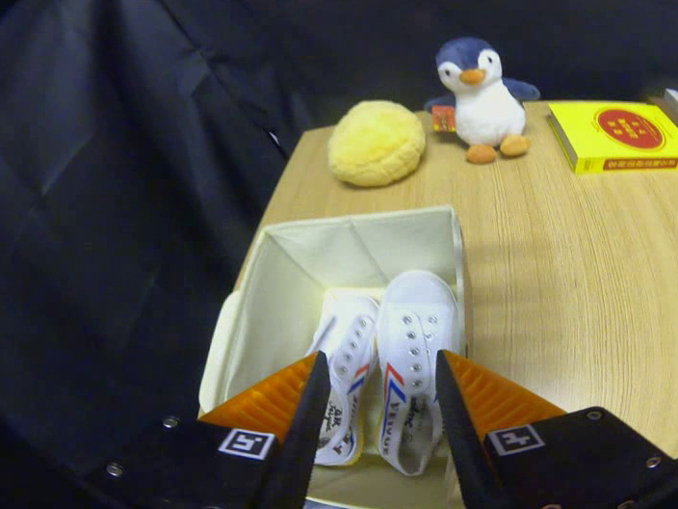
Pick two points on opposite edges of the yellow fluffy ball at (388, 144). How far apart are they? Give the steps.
Real span ≈ 15.8 cm
Edge pixels: (327, 144), (426, 144)
Span in pixels = 426 - 327 = 99 px
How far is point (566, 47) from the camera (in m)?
0.492
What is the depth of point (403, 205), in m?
0.496
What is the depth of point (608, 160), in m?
0.392
